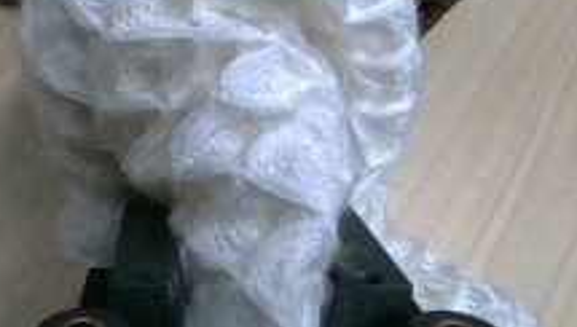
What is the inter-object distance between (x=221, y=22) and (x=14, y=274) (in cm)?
8.1

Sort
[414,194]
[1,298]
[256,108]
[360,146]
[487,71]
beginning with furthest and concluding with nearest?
[487,71] > [414,194] > [1,298] > [360,146] > [256,108]

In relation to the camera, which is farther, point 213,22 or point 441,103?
point 441,103

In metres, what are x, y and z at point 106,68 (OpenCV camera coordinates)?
(-0.024, -0.013, 0.074)

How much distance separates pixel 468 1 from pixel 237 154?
15.8cm

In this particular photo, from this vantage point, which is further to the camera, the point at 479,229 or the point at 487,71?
the point at 487,71

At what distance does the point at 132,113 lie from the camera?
0.251ft

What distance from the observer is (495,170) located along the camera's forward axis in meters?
0.181

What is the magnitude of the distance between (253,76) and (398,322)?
0.119 ft

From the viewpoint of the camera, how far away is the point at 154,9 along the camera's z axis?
7.3 centimetres

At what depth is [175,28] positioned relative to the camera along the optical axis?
2.87 inches

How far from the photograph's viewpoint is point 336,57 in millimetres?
85

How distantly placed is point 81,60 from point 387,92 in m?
0.045

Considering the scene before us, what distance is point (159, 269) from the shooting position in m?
0.073

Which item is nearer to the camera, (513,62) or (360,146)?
(360,146)

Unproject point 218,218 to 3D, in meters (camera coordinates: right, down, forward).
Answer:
(-0.009, 0.007, 0.073)

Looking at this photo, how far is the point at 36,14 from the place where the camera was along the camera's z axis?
75 mm

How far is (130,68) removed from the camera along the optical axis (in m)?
0.074

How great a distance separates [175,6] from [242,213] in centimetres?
2.8

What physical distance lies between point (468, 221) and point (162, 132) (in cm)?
11.5

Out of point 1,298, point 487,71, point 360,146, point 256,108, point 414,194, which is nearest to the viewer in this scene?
point 256,108

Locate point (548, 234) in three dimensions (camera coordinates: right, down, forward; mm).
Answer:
(71, 20, 177)

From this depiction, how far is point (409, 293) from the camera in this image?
76 mm
